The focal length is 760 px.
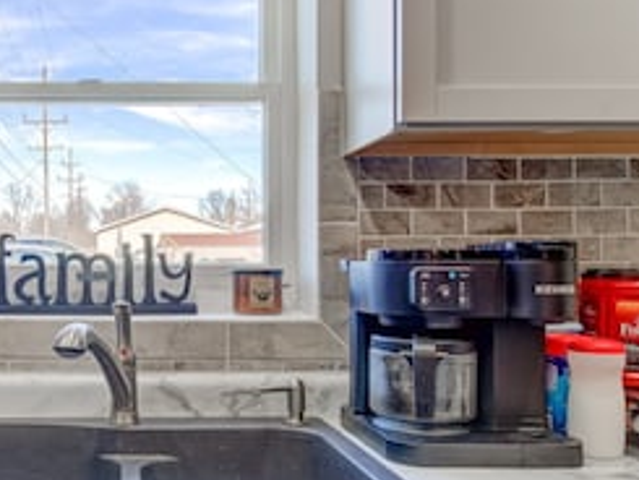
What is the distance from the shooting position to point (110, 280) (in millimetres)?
1582

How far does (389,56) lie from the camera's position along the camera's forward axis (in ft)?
4.40

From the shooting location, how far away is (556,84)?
1.37 m

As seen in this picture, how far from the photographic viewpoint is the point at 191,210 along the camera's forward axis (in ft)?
5.74

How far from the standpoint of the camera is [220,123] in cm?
178

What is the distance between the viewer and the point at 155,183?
173 centimetres

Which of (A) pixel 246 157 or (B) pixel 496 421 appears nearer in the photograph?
(B) pixel 496 421

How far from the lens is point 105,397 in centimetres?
142

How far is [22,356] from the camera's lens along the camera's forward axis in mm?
1445

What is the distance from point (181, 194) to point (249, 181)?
0.16 meters

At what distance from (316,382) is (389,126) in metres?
0.51

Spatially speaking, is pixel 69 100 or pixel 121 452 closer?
pixel 121 452

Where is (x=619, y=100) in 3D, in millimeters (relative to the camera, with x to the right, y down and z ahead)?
(453, -222, 1393)

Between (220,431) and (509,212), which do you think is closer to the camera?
(220,431)

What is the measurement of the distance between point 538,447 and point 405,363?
221mm

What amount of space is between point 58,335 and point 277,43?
0.87 m

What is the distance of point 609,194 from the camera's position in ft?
5.73

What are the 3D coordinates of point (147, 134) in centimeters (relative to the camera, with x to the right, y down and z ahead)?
(-41, -25, 173)

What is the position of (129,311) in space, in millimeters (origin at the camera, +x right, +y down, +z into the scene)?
(-353, 133, 1357)

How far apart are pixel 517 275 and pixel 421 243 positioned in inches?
15.5

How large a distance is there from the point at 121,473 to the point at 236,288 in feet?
1.54
